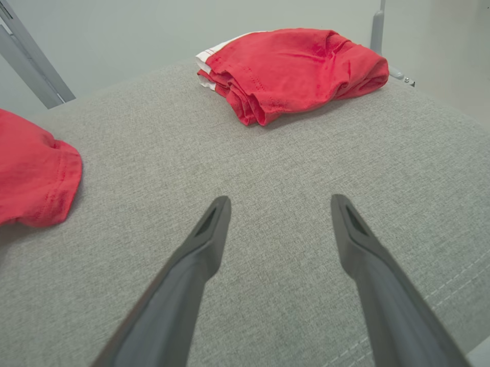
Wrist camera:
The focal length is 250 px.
<question>Along the viewing direction, how far away is the red fabric at (284,69)?
A) 24.1 cm B) 83.2 cm C) 44.8 cm D) 154.5 cm</question>
<answer>A</answer>
<question>Along its longest axis, how long is the red fabric at (284,69)?
A) 4.1 cm B) 8.2 cm C) 16.5 cm</question>
<answer>C</answer>
